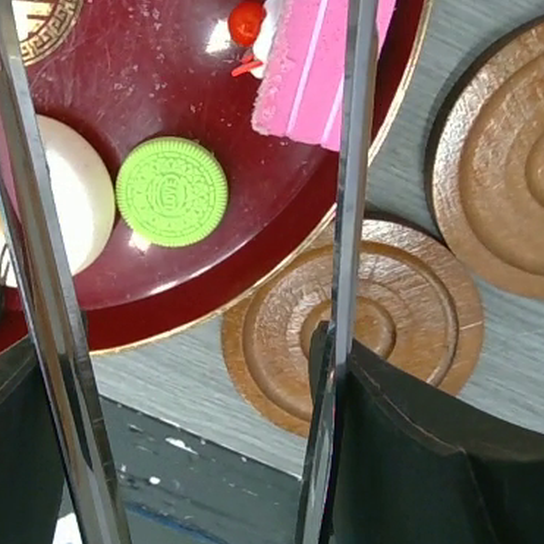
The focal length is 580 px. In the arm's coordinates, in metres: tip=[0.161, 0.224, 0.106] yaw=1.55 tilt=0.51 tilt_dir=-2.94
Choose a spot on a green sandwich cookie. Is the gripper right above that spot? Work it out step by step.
Green sandwich cookie: pixel (170, 191)
Going straight down, the gripper lands at: (226, 224)
Gap right in the image ~ -0.021 m
Gap up in the image ~ 0.016 m
Image right, in the arm's axes = (cos(yaw), sin(yaw)) = (cos(1.55), sin(1.55)) = (0.021, 1.000)
Image up, in the arm's axes = (-sin(yaw), cos(yaw)) = (-1.000, 0.021)
Move = gap right * image right + gap up * image up = -0.021 * (0.021, 1.000) + 0.016 * (-1.000, 0.021) = (-0.016, -0.021) m
New position = tip + move = (0.161, 0.224) + (-0.016, -0.021) = (0.145, 0.203) m
Distance to move = sqrt((-0.016)**2 + (-0.021)**2) = 0.026 m
Lined up (within 0.02 m)? 0.026 >= 0.02, so no
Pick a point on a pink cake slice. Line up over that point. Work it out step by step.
Pink cake slice: pixel (329, 44)
Going straight down, the gripper lands at: (226, 224)
Gap right in the image ~ 0.034 m
Gap up in the image ~ 0.070 m
Image right, in the arm's axes = (cos(yaw), sin(yaw)) = (cos(1.55), sin(1.55)) = (0.021, 1.000)
Image up, in the arm's axes = (-sin(yaw), cos(yaw)) = (-1.000, 0.021)
Move = gap right * image right + gap up * image up = 0.034 * (0.021, 1.000) + 0.070 * (-1.000, 0.021) = (-0.069, 0.035) m
New position = tip + move = (0.161, 0.224) + (-0.069, 0.035) = (0.092, 0.259) m
Distance to move = sqrt((-0.069)**2 + 0.035**2) = 0.077 m
Lined up before the move (within 0.02 m)? 0.077 >= 0.02, so no
